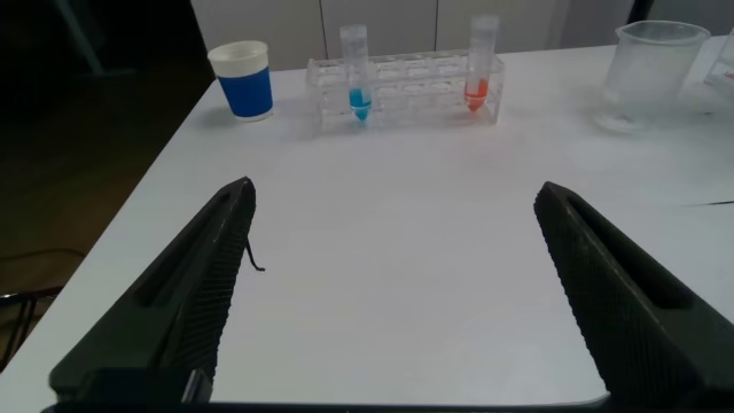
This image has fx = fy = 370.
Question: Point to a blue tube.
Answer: (357,78)

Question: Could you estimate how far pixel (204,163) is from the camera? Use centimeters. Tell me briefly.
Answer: That's 45.3 cm.

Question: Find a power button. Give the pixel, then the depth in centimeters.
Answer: This image doesn't seem to have a power button in it.

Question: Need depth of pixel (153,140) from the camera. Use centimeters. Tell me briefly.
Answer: Depth: 210.6 cm.

